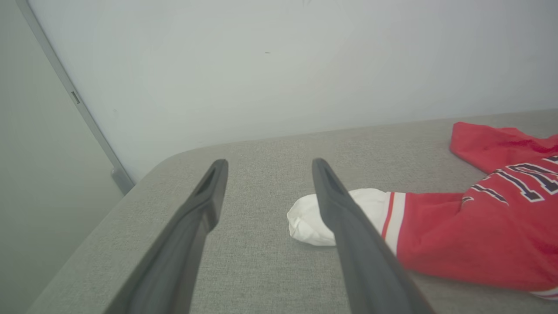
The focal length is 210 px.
Operator: Camera distance of the surface at x=306, y=65? Answer in cm. No need to be exact.
Robot: roughly 55 centimeters
Operator: Is the surface at x=340, y=61 farther from the camera than the surface at x=226, y=300, or is it the other way around?
Robot: the surface at x=340, y=61
Operator: Figure out the depth difference between the surface at x=429, y=124 and the closer surface at x=325, y=259
Answer in cm. No need to be exact.
Robot: roughly 19 centimeters
Operator: How much distance lies between the surface at x=340, y=61 and the surface at x=113, y=257, point to point? Answer in cm. No need to be exact.
Robot: roughly 58 centimeters
Operator: does the surface at x=113, y=257 sit further than 13 centimeters away from the lens
True or false?
Robot: true
Operator: what's the real distance the surface at x=226, y=300 to the surface at x=306, y=65
Answer in cm. No need to be exact.
Robot: roughly 52 centimeters
Operator: How far into the scene is the surface at x=433, y=209, counting from the camera? Answer in cm. No need to be exact.
Robot: roughly 20 centimeters
